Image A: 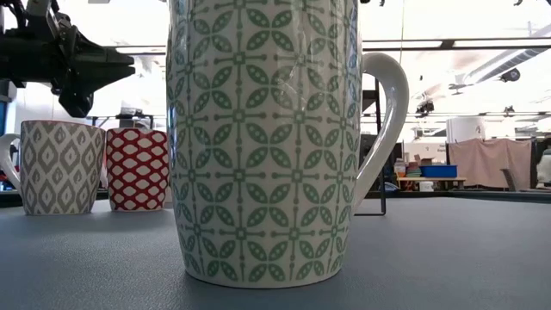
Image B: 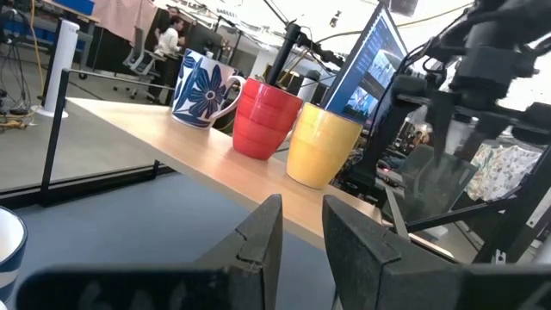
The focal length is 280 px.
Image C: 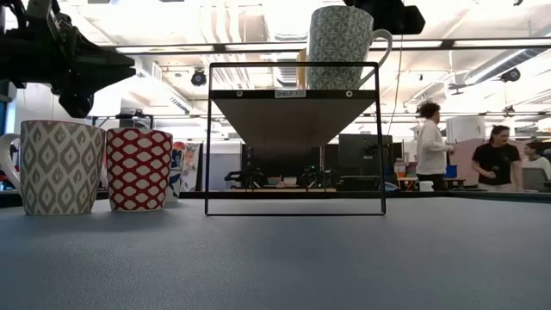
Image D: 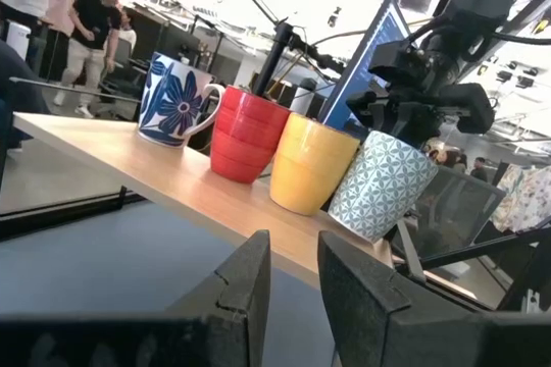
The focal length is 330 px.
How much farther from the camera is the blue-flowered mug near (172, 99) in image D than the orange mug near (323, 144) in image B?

2.4 inches

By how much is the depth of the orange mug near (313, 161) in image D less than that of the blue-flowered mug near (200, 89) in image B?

2.7 inches

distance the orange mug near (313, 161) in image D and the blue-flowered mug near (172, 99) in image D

7.9 inches

